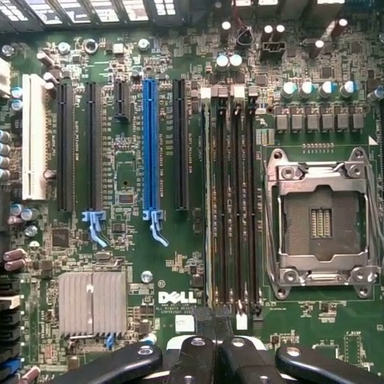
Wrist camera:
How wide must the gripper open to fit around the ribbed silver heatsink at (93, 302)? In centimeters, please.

4

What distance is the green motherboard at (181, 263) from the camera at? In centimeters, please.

22

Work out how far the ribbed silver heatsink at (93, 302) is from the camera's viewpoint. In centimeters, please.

21

